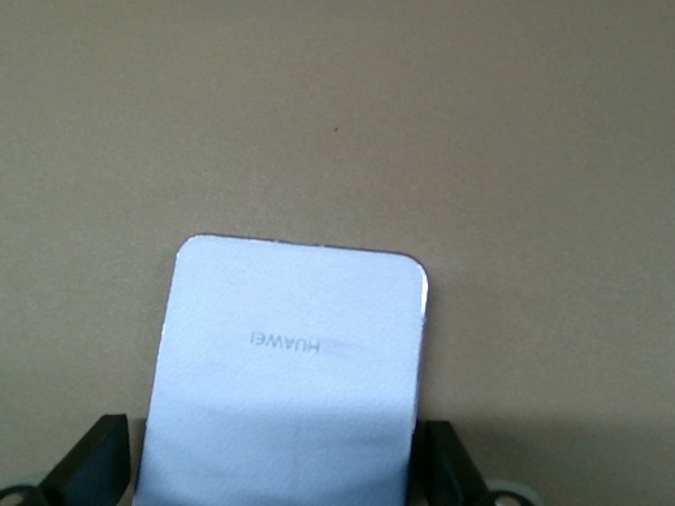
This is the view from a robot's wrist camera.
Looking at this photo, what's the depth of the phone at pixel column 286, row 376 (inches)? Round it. 6 in
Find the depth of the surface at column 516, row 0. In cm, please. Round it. 18 cm
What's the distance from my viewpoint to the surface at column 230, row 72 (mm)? 181 mm
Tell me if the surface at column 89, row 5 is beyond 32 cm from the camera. no
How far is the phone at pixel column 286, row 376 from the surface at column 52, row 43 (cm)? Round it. 16 cm
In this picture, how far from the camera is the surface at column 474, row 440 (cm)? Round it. 15 cm
